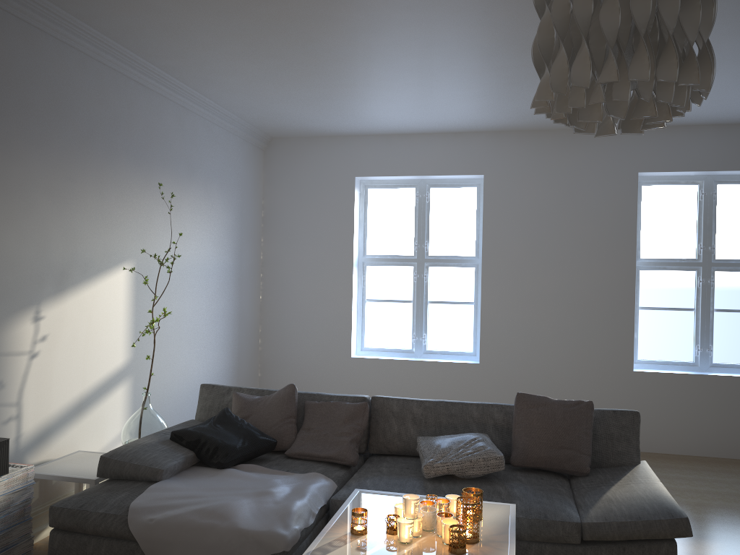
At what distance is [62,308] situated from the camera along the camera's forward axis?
355 centimetres

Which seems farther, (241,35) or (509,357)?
(509,357)

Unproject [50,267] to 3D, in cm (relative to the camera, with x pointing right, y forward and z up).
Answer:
(-172, 345, 11)

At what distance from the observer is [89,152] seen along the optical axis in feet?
12.3

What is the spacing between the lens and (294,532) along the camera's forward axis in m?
2.52

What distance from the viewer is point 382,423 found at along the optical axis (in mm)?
3660

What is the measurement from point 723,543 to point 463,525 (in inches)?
83.7

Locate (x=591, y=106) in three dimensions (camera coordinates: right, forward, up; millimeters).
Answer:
(449, 1300, 367)

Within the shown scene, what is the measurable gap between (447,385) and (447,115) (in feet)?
7.84

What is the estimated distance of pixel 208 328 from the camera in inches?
206

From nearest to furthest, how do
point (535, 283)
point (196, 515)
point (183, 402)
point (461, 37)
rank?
point (196, 515)
point (461, 37)
point (183, 402)
point (535, 283)

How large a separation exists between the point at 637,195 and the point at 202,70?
3693 mm

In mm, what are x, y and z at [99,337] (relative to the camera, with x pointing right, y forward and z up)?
(-1634, 3869, -299)

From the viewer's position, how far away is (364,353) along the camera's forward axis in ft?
20.5

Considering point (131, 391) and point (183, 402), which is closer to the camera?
point (131, 391)

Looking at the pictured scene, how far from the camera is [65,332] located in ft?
11.7

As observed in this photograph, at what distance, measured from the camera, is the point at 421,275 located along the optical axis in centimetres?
614

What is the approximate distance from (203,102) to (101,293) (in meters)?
1.83

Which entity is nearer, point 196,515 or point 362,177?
point 196,515

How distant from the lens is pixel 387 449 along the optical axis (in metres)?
3.61

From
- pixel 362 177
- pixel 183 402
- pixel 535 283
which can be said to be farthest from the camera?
pixel 362 177

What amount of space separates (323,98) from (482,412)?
2.68 meters

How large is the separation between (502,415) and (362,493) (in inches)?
45.0
